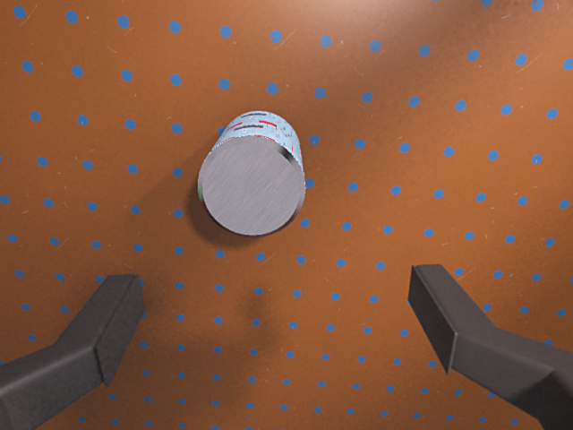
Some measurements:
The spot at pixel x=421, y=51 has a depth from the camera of 34.5 cm.
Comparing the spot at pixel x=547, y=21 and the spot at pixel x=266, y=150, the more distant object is the spot at pixel x=547, y=21.
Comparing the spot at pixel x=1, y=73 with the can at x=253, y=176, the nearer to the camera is the can at x=253, y=176.
